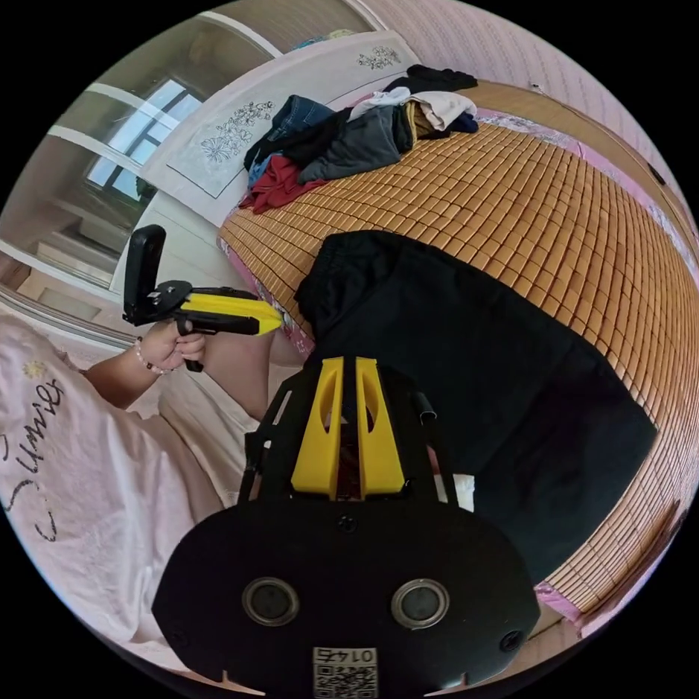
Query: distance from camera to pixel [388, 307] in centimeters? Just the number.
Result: 31.9
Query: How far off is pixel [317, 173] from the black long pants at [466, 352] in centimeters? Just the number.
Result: 77.9
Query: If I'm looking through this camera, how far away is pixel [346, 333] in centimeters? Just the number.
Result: 32.9
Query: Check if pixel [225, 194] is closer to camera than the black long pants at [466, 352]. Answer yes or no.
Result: No.
